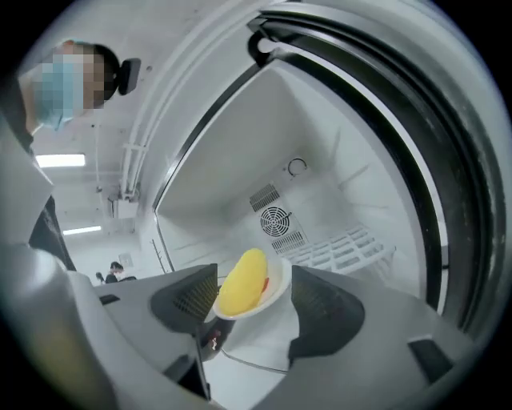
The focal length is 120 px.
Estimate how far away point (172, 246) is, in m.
0.25
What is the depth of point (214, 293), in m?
0.10
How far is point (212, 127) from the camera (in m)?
0.14
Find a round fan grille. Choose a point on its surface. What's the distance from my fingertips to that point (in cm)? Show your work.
Where the fingertips would meet: at (244, 262), depth: about 10.7 cm
Round fan grille: at (274, 218), depth: about 31.3 cm
Forward = object depth - fingertip depth = 31.3 - 10.7 = 20.6 cm
Right of the fingertips: about 6.7 cm
Down from the fingertips: about -1.9 cm
Total distance = sqrt(forward^2 + right^2 + down^2) = sqrt(20.6^2 + 6.7^2 + (-1.9)^2) = 21.7 cm
